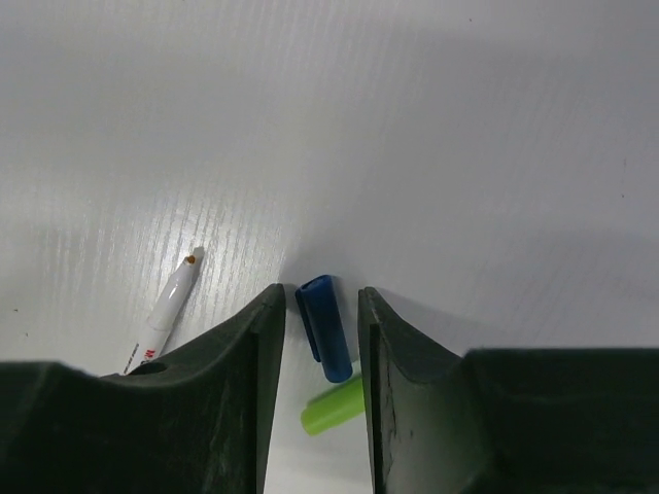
> Is a leftward move in the image the correct choice for getting from the blue cap located at (316, 298) to the pen located at (154, 333)?
yes
> If someone said the pen located at (154, 333) is to the right of the blue cap located at (316, 298) in this photo, would they be wrong?
yes
